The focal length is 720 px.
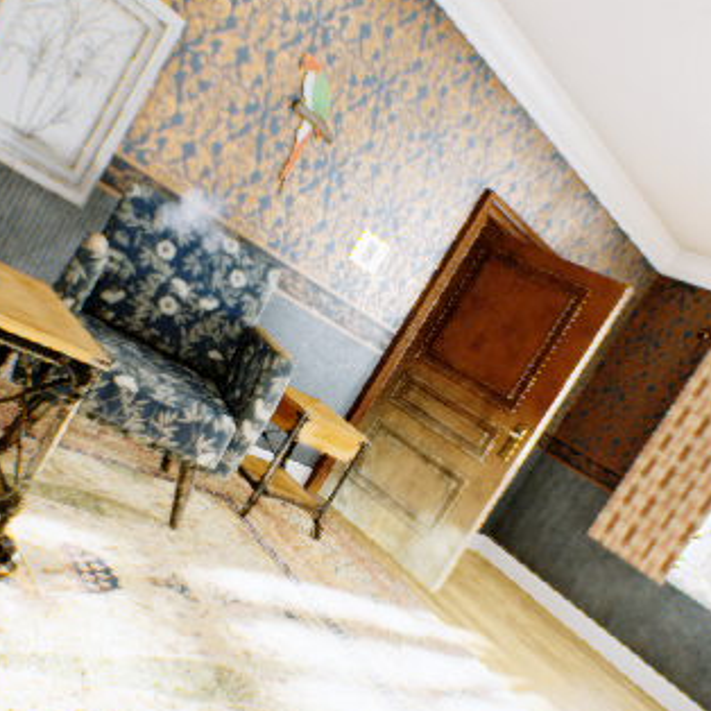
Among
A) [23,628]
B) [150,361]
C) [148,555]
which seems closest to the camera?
[23,628]

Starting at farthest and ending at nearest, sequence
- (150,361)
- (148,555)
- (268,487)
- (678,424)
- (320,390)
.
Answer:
(678,424) > (320,390) > (268,487) > (150,361) > (148,555)

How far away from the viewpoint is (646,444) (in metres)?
5.94

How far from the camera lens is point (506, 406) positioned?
4.68 metres

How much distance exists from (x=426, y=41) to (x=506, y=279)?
1564 mm

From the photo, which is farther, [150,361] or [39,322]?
[150,361]

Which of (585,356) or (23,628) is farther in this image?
(585,356)

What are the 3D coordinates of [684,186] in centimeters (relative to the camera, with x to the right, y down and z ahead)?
(229, -116, 522)

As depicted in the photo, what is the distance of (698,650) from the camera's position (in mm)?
5204

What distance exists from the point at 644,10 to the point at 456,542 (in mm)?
3092

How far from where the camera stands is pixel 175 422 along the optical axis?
2799mm

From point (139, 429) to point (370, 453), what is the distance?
257cm

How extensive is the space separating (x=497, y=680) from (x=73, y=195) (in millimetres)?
3194

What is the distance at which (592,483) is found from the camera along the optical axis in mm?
6226

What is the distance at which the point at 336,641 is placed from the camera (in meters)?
2.90

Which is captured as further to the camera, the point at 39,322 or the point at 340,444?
the point at 340,444

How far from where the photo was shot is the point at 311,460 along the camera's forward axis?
5075 mm

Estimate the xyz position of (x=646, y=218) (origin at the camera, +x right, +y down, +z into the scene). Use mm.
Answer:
(2345, -1087, 6028)

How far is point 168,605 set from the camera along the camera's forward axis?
2.41m

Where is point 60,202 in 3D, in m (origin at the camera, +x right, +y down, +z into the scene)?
(-1.43, -0.73, 3.51)

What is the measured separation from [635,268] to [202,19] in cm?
429

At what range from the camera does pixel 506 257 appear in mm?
5024

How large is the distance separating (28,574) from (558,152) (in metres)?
4.53
